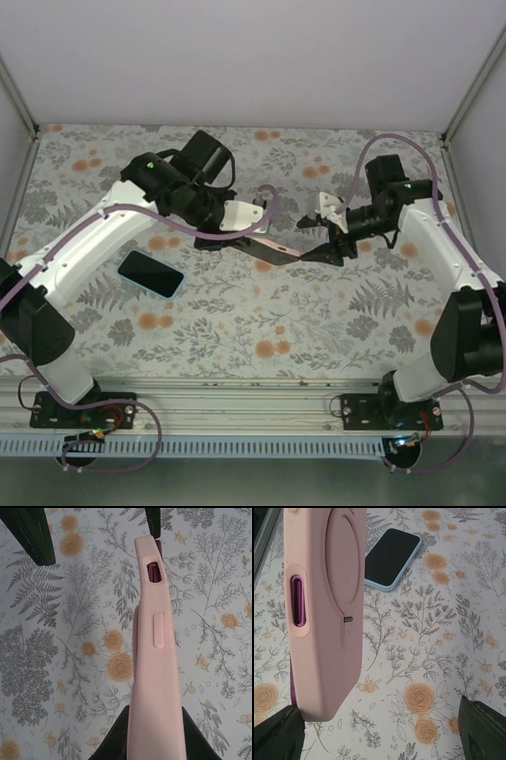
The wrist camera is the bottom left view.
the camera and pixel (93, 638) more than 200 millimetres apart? Yes.
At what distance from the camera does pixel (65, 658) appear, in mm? 361
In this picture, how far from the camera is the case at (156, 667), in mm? 71
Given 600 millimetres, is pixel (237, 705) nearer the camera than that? Yes.
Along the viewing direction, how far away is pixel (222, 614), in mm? 313
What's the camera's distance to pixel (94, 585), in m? 0.370
